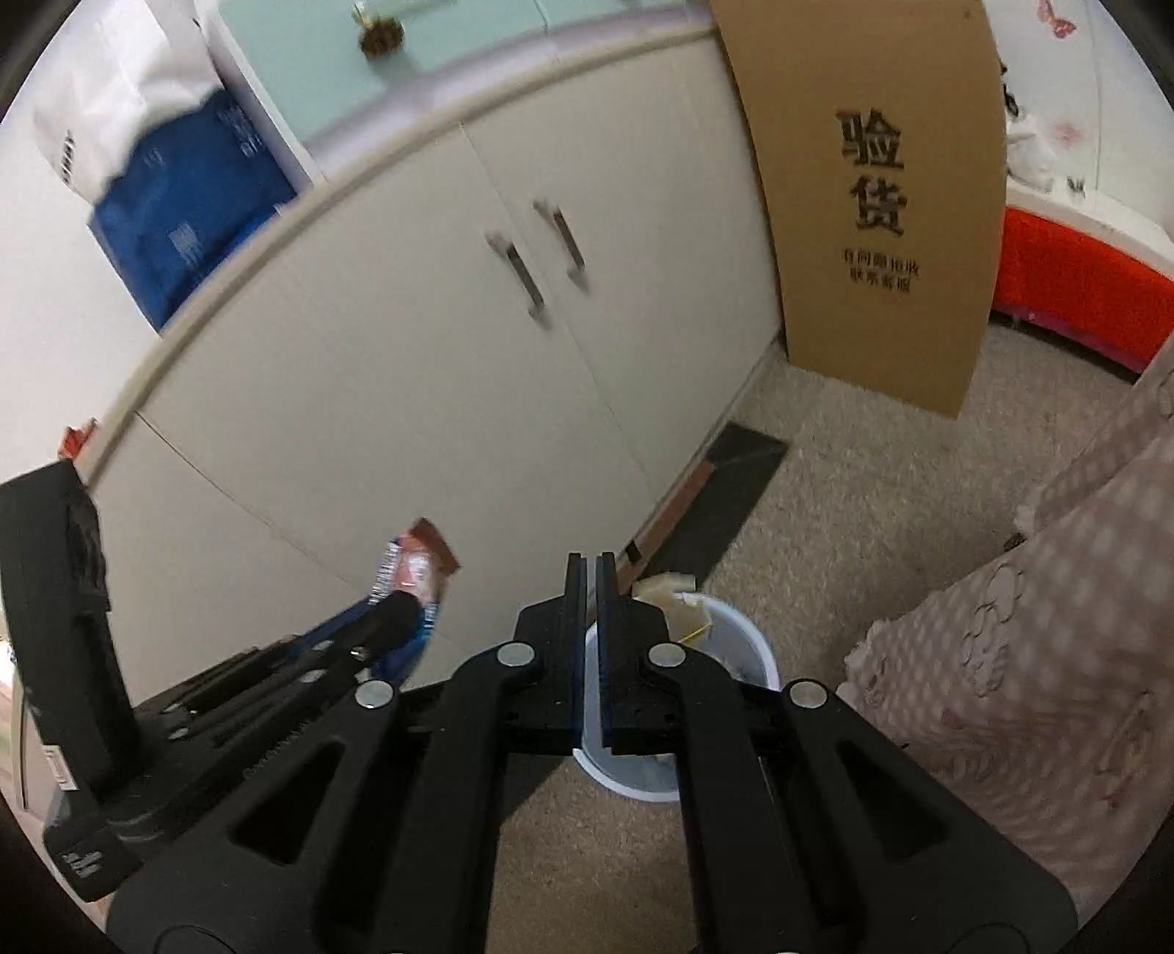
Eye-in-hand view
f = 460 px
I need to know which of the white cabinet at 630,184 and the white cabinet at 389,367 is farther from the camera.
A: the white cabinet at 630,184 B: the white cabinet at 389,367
A
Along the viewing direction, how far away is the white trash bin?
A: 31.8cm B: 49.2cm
B
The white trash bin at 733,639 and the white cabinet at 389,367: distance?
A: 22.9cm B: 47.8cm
B
